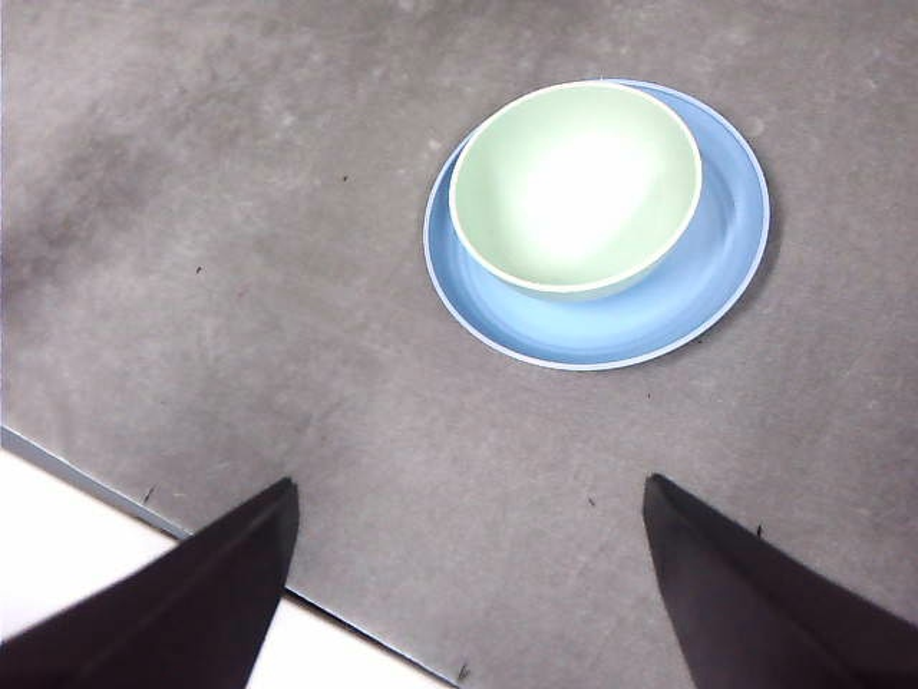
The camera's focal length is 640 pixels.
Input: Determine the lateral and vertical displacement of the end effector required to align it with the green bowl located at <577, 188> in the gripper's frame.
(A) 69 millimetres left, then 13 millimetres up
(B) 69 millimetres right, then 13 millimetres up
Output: B
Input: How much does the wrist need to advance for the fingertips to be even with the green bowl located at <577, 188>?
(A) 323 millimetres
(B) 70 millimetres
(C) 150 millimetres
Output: A
